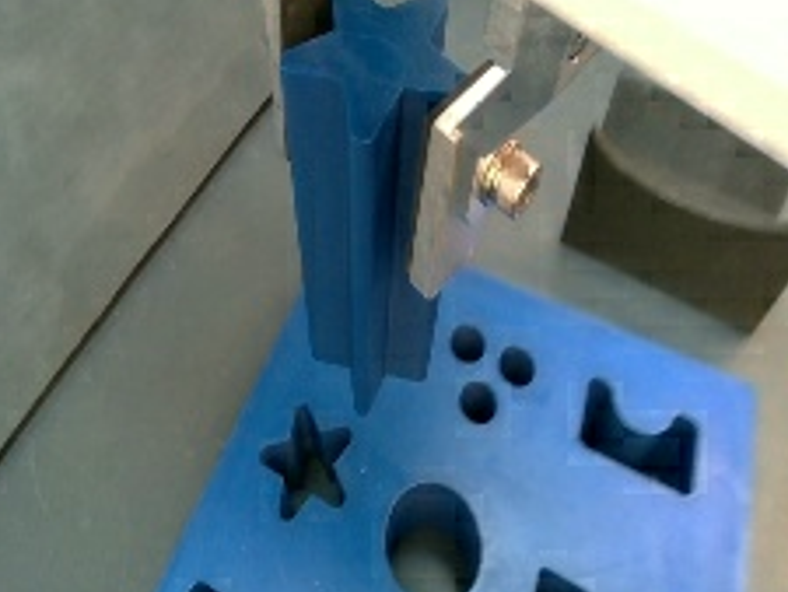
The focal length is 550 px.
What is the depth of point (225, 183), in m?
0.43
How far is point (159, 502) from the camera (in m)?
0.32
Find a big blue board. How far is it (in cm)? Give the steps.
Position in the image: (583, 481)
Endpoints: (197, 509), (747, 509)
Apparent size = 747 − 197 = 550 px
True size ≈ 24.9 cm
Distance = focal length × true size / apparent size = 550 × 24.9 / 550 = 24.9 cm
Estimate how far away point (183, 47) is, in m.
0.42
